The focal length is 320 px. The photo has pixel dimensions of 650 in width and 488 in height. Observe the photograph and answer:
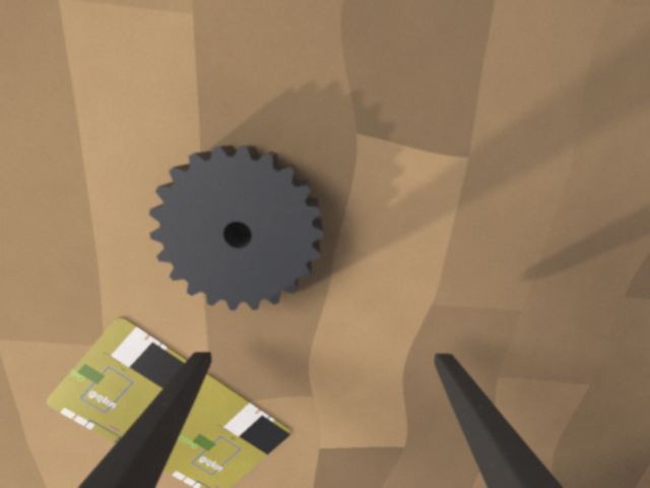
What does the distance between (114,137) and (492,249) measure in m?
0.13

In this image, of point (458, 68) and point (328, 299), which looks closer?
point (458, 68)

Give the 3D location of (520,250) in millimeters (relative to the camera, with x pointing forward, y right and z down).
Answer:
(118, 72, 2)

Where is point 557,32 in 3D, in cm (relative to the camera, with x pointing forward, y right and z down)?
(9.6, 7.0, -6.4)

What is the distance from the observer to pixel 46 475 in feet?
0.47

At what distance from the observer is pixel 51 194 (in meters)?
0.10

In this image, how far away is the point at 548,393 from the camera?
140 mm

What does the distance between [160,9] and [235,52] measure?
0.02m

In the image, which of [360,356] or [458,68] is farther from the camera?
[360,356]

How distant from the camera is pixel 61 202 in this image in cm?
10.6

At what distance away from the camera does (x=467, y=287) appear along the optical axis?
122mm

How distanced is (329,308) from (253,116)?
0.236ft

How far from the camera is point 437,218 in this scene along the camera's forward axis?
0.371ft

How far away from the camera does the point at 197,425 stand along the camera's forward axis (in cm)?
13.6

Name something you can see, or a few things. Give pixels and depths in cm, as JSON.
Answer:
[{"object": "card", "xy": [133, 381], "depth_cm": 12.8}, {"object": "gear", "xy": [226, 249], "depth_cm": 9.7}]

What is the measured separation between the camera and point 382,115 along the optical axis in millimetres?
102

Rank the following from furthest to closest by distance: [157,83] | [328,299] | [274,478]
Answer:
[274,478]
[328,299]
[157,83]

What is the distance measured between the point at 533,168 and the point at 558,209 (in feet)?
0.06
